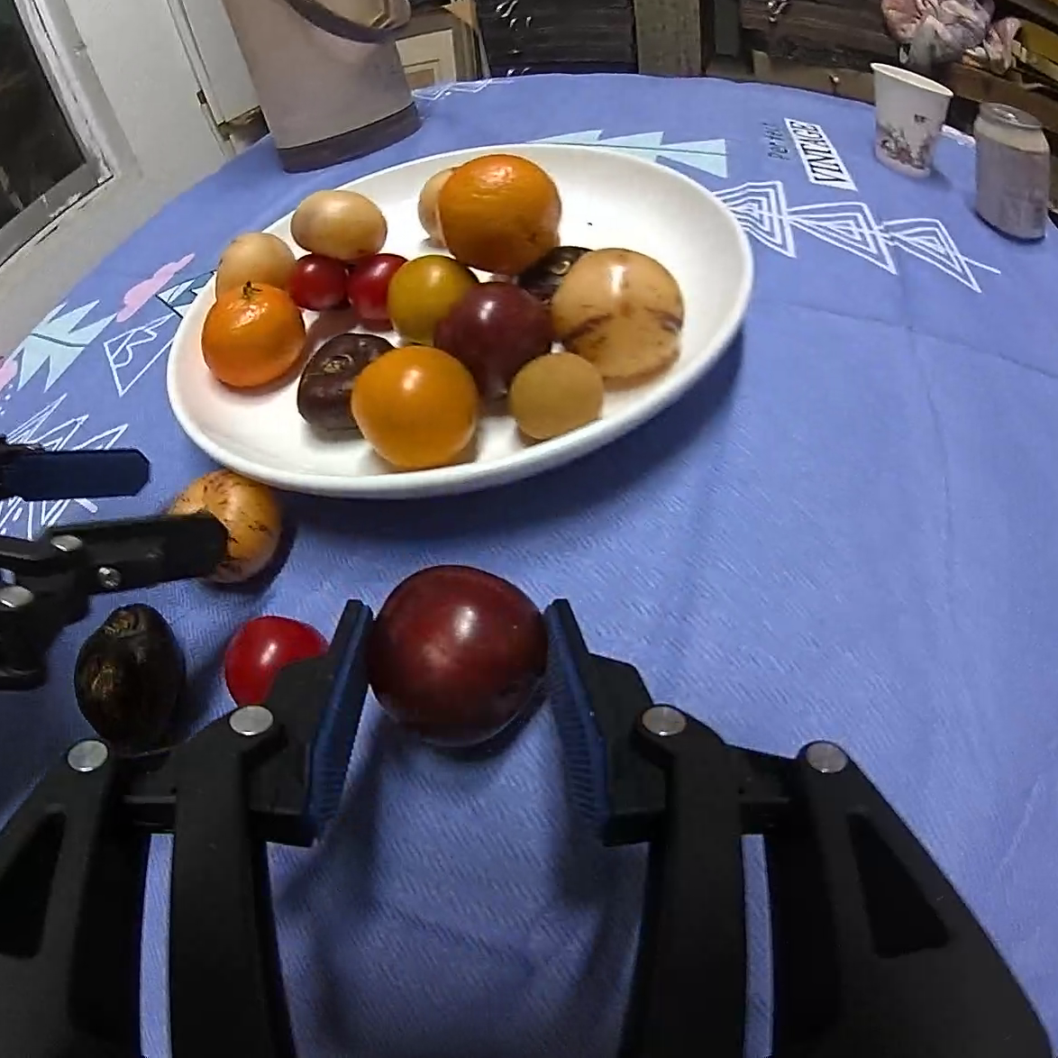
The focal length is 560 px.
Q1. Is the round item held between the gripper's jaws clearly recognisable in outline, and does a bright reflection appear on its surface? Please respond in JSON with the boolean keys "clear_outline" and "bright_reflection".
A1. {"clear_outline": true, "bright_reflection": true}

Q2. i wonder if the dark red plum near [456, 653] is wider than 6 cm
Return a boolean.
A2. false

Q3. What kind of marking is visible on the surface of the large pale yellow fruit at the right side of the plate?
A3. The fruit bears irregular dark brown streaks.

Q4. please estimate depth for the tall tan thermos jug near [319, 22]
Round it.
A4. 35 cm

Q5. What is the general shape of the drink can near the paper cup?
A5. The can is cylindrical.

